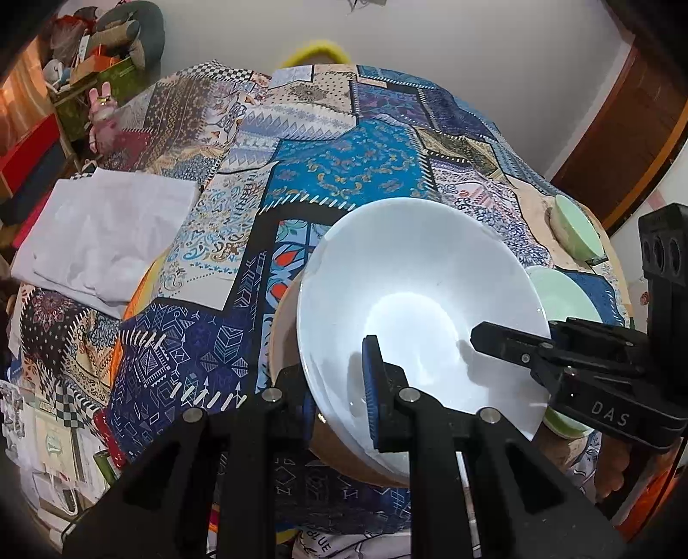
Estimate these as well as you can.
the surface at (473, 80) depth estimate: 1.153 m.
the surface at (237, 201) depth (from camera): 0.309 m.
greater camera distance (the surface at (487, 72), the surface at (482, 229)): The surface at (487, 72).
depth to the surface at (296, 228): 0.238 m.
